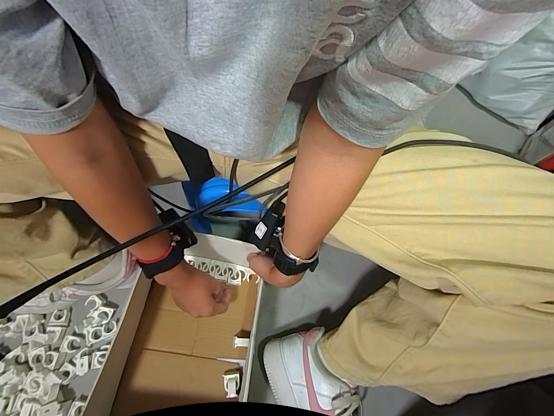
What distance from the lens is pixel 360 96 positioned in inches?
7.18

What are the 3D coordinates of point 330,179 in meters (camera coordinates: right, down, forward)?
(0.048, -0.026, 0.249)

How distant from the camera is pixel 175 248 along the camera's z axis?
0.39 metres

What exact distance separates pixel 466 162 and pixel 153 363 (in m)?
0.56

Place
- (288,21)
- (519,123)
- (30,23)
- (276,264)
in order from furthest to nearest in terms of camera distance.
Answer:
(519,123) > (276,264) > (30,23) > (288,21)

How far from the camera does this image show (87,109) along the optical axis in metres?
0.22

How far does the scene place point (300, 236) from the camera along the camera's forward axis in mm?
309

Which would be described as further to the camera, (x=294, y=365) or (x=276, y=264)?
(x=294, y=365)

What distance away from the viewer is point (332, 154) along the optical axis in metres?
0.23

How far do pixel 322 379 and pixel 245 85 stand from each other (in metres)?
0.41

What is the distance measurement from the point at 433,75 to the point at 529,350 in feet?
0.98

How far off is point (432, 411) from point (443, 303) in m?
0.32

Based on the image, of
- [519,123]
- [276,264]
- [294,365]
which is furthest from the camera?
[519,123]

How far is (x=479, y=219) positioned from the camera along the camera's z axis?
10.63 inches

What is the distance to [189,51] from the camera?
6.93 inches

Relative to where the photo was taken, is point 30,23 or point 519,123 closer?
point 30,23

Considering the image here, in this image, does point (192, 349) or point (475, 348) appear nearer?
point (475, 348)

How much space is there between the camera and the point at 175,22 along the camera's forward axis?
6.29 inches

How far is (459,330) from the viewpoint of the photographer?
292 millimetres

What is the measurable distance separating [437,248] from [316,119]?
0.619 feet

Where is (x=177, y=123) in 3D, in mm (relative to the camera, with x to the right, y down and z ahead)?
(-90, -76, 249)

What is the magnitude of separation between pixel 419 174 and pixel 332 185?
0.10m

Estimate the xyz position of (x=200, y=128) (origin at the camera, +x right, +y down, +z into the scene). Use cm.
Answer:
(-6.6, -6.9, 23.8)
